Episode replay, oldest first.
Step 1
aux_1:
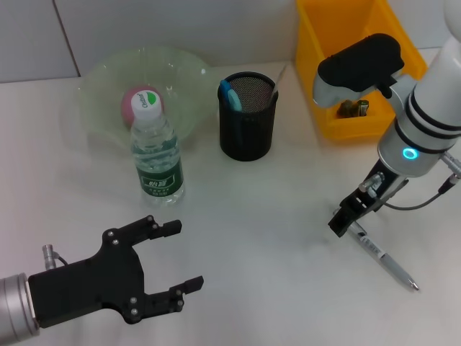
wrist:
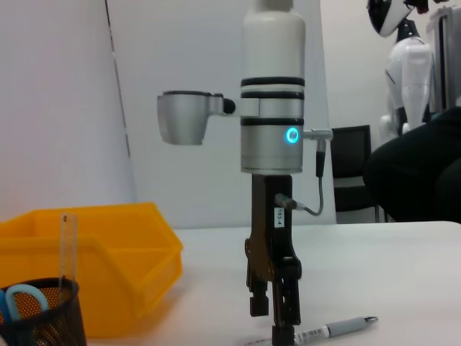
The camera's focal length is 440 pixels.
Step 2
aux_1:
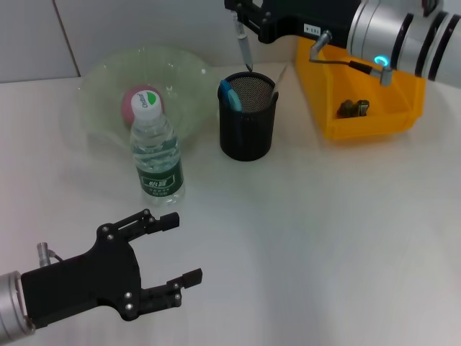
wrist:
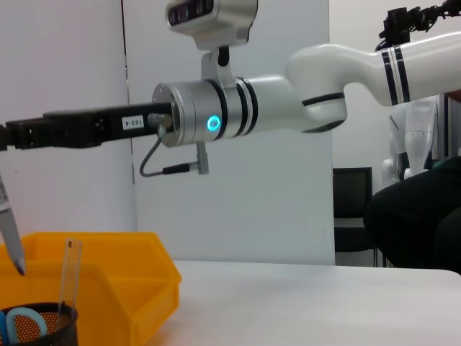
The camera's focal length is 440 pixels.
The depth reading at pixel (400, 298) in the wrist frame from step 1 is 49.2 centimeters.
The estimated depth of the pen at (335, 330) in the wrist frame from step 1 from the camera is 42.7 centimeters.
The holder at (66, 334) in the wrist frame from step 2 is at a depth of 33.1 centimeters.
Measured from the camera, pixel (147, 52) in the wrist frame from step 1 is 85.0 centimeters away.
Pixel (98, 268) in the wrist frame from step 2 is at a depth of 44.5 centimeters.
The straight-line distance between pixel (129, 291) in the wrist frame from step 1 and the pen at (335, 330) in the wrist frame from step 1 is 20.7 centimeters.
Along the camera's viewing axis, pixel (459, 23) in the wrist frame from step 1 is 176.0 centimeters out.
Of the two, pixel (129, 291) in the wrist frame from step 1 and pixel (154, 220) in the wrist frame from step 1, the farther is pixel (154, 220) in the wrist frame from step 1.
